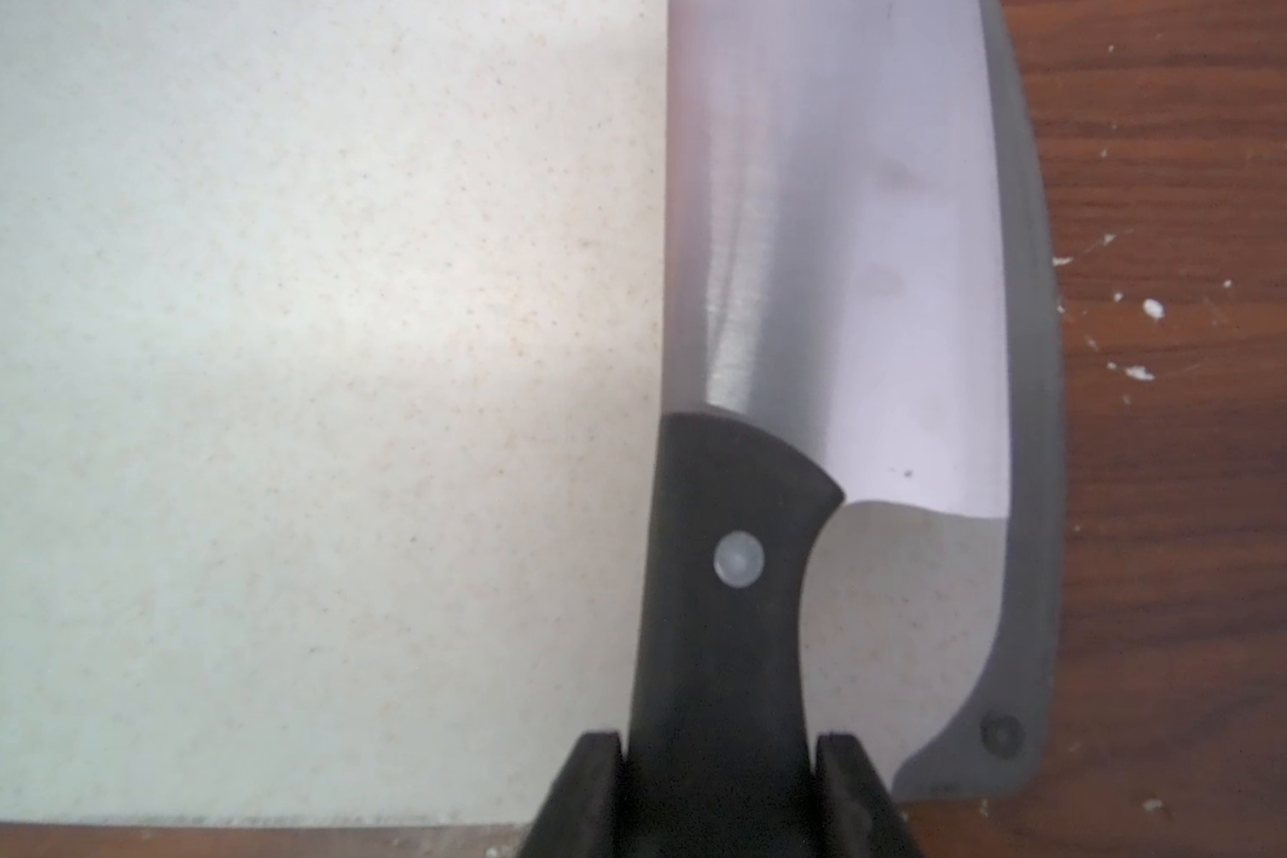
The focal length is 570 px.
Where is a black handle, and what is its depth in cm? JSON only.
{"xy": [721, 830], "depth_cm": 7.3}
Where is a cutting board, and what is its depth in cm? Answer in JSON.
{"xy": [261, 161], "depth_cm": 14.9}
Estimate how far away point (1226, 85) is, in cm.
14.9
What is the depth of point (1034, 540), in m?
0.124
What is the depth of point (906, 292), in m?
0.112
